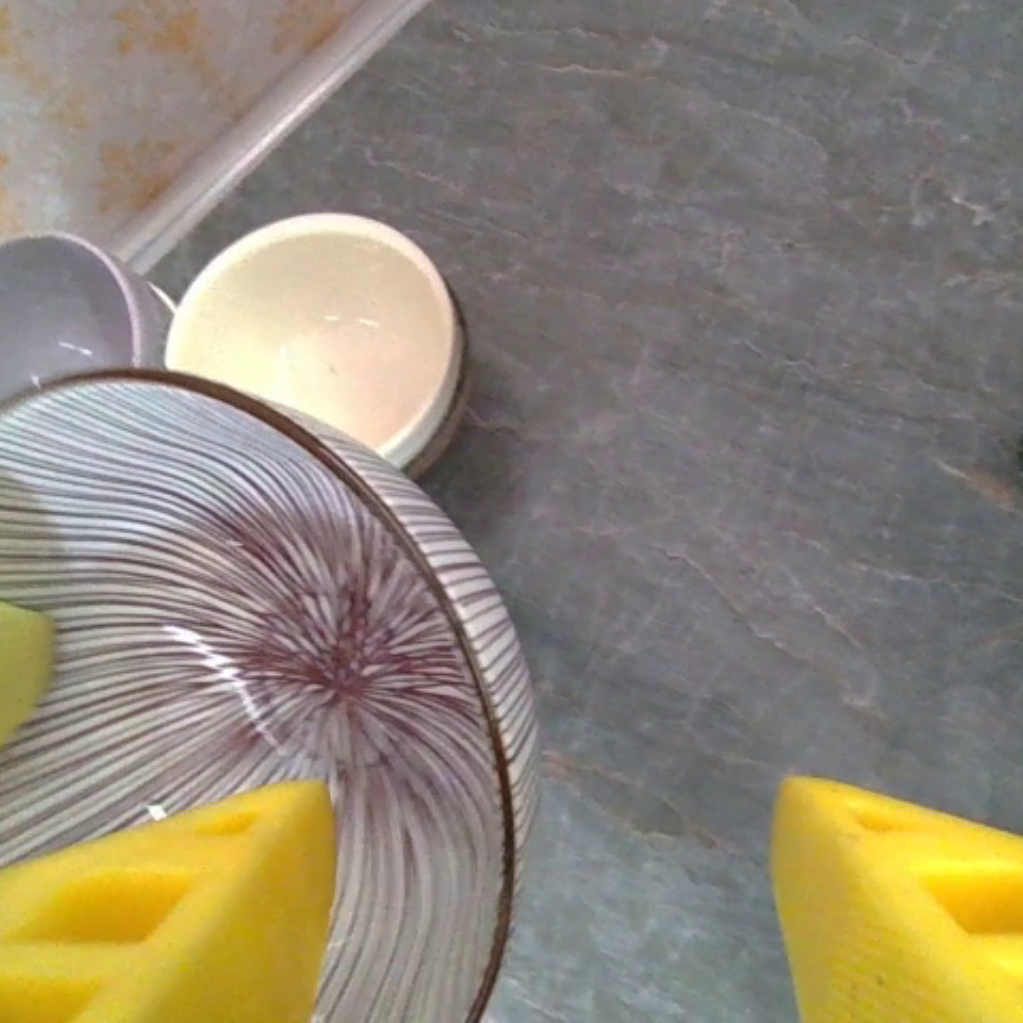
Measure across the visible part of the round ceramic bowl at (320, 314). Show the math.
Actual span ≈ 11.5 cm
Edge pixels: (208, 266), (464, 377)
Apparent span = √((464 − 208)² + (377 − 266)²) = 279 px
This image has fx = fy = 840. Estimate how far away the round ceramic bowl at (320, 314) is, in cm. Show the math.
Depth = focal length × actual span ÷ apparent span = 840 × 11.5 ÷ 279 = 34.6 cm
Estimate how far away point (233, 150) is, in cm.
47.2
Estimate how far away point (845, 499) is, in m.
0.34
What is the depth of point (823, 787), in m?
0.09
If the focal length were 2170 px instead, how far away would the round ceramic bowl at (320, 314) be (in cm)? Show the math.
Depth = focal length × actual span ÷ apparent span = 2170 × 11.5 ÷ 279 = 89.4 cm
